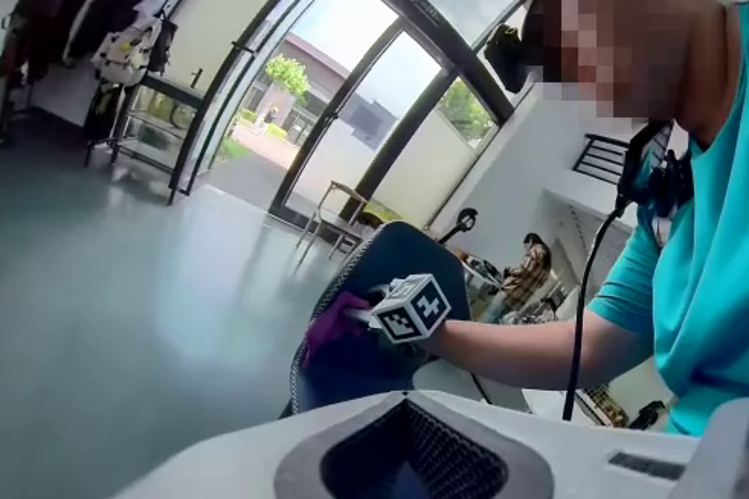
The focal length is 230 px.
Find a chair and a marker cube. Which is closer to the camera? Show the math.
Chair: pixel (362, 373), depth: about 58.6 cm
Marker cube: pixel (412, 313), depth: about 30.9 cm
Depths: 30.9 < 58.6
Answer: marker cube
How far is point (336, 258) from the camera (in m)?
2.41
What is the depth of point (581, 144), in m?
2.77
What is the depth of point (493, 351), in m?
0.34
